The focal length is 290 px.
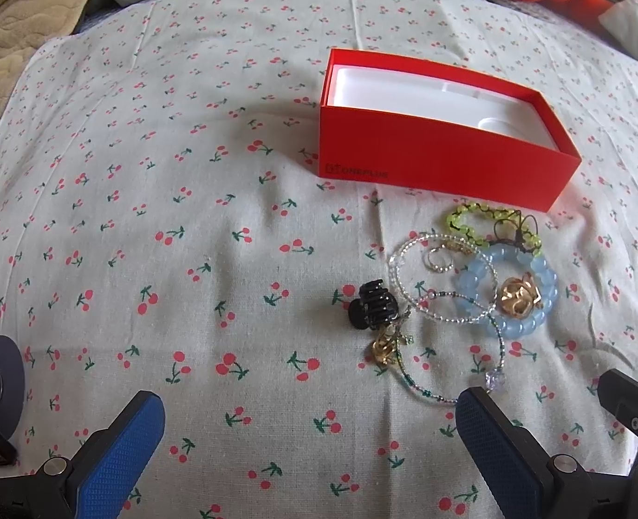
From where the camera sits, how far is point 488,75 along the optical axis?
22.4 cm

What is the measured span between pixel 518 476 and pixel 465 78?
10.76 inches

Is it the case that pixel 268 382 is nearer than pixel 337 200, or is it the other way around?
pixel 268 382

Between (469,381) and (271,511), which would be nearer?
(271,511)

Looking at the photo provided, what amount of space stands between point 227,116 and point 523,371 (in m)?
0.282

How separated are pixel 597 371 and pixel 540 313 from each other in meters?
0.054

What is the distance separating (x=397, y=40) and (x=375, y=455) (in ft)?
1.408

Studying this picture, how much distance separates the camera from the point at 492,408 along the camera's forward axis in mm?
84

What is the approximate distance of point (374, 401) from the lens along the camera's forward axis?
14.7 cm

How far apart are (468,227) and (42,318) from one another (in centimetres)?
29.5

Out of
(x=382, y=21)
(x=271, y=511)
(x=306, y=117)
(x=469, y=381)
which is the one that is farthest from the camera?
(x=382, y=21)

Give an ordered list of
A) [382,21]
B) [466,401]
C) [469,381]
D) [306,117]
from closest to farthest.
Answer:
[466,401], [469,381], [306,117], [382,21]

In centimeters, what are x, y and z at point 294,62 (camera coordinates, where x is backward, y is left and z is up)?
(-31.3, 2.5, 20.6)

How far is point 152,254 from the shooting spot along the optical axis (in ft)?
0.634

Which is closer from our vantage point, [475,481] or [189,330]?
[475,481]

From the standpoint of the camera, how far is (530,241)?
0.639ft

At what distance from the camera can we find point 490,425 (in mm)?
78

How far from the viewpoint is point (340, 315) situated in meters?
0.173

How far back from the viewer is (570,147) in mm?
185

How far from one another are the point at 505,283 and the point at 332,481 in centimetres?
14.6

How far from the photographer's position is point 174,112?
277 mm

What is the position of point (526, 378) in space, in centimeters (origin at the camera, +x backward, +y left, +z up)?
(-14.9, -11.2, -6.1)

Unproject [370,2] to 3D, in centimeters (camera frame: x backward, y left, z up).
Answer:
(-38.0, -7.4, 36.8)
